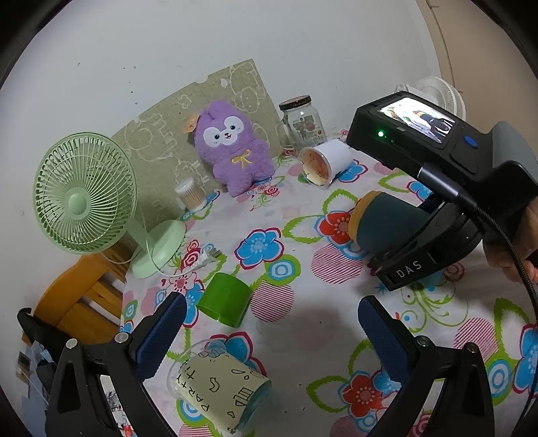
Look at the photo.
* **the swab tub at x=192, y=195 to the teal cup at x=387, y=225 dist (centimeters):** 41.9
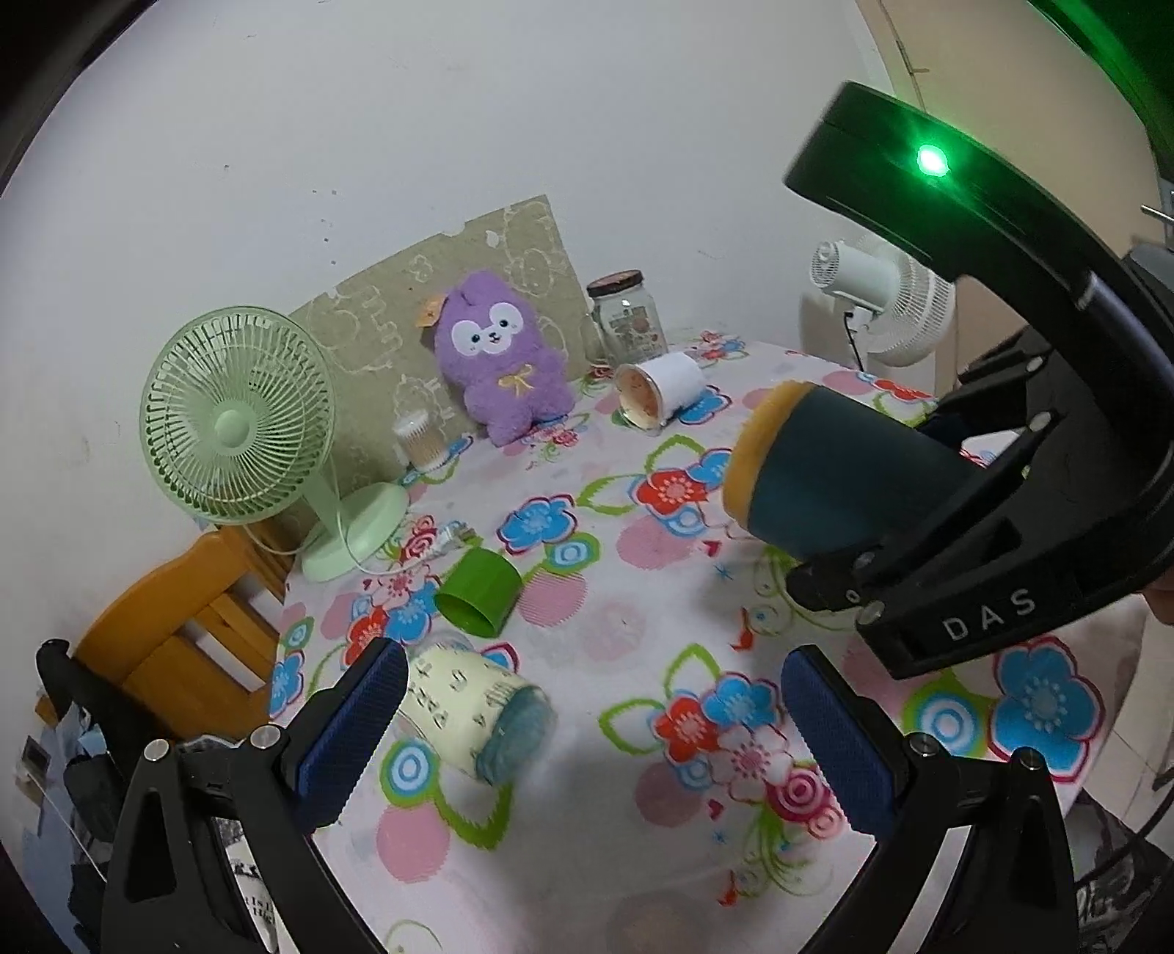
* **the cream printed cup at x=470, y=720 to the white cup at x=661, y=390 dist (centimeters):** 33.9
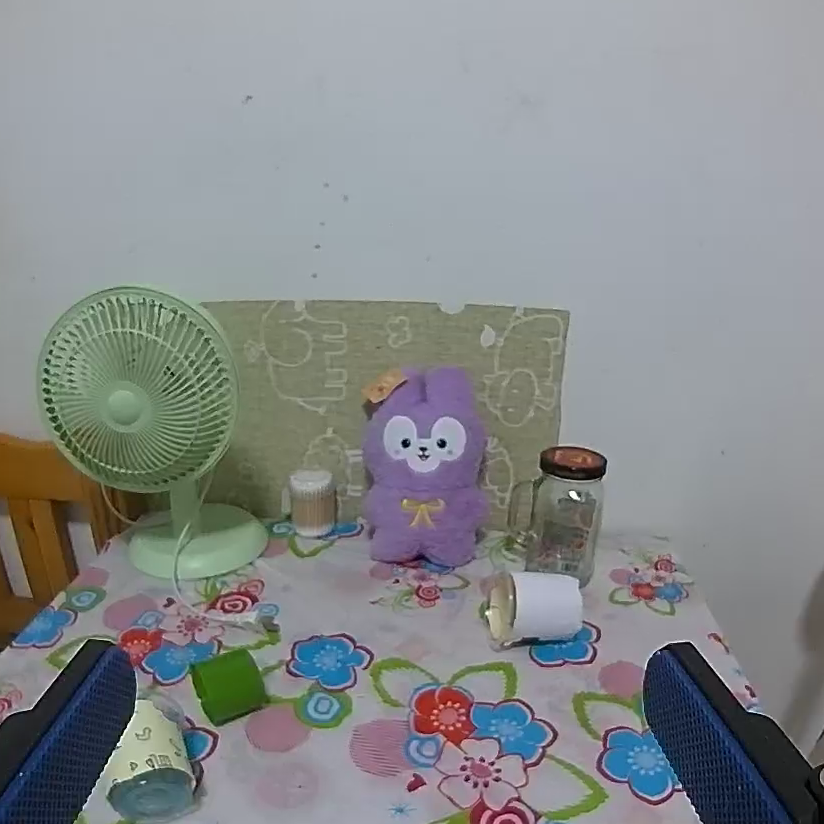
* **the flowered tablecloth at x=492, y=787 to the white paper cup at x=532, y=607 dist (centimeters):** 17.7
